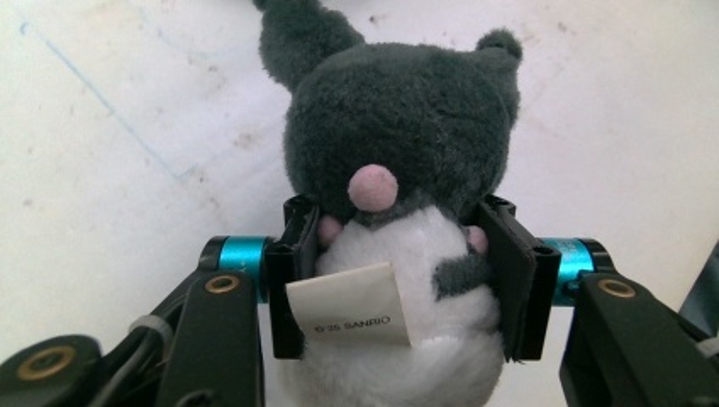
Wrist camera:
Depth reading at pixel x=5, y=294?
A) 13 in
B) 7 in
B)
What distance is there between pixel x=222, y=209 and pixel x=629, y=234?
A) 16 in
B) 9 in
B)
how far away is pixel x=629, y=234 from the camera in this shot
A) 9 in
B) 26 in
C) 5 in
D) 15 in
A)
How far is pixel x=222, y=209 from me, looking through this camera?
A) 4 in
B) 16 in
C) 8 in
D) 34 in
C)
